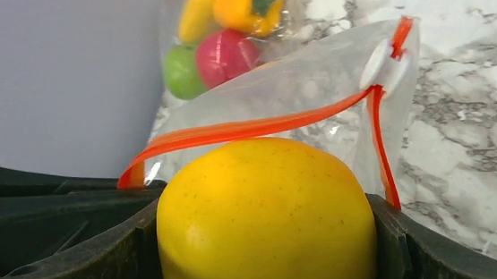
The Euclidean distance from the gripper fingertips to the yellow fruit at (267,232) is 2.2 inches.
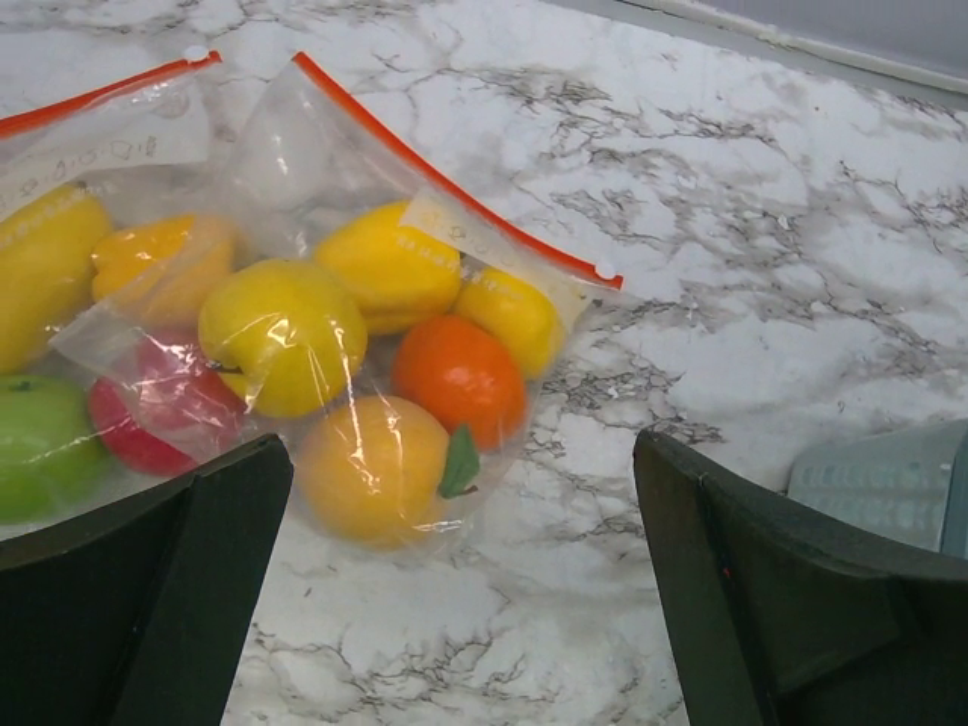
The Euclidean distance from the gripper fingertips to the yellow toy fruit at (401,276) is 8.0 inches.
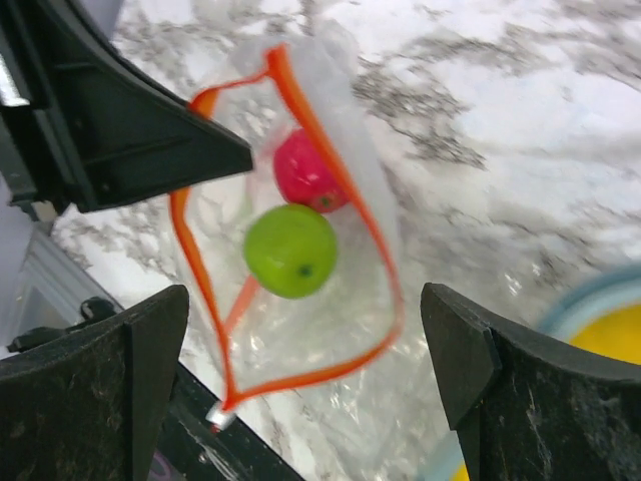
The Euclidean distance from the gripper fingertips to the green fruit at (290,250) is 6.0 inches.
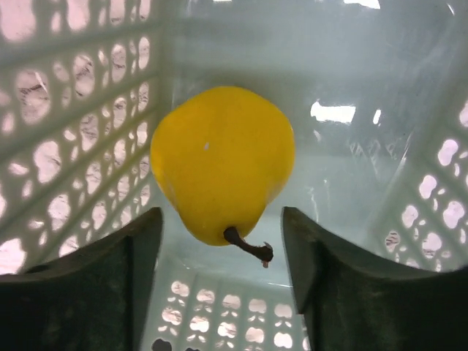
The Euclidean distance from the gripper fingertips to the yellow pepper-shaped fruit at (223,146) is 1.3 inches.
